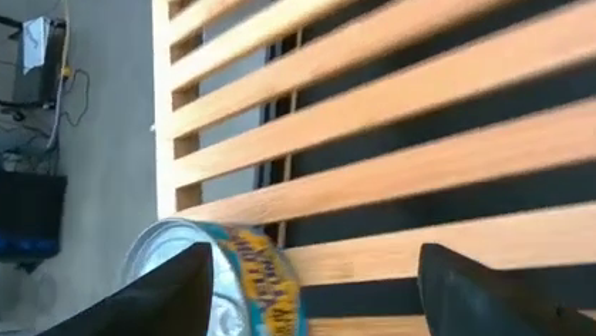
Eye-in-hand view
which is nearer, the point at (x=121, y=232) or the point at (x=30, y=123)
Answer in a sentence.
The nearer one is the point at (x=121, y=232).

Tell me which of the point at (x=29, y=130) and the point at (x=482, y=131) sits nearer to the lens. Tell me briefly.
Going with the point at (x=482, y=131).

depth of the point at (x=61, y=259)
Tell me briefly.
About 2.42 m.

distance from camera to the point at (x=563, y=221)? Answer in a sentence.
I'd say 0.12 m.

The point at (x=302, y=71) — depth? Tell me briefly.
Around 0.19 m.

How far is the point at (x=121, y=232) from the point at (x=563, y=221)? Answer in a sentence.
I'd say 2.15 m.

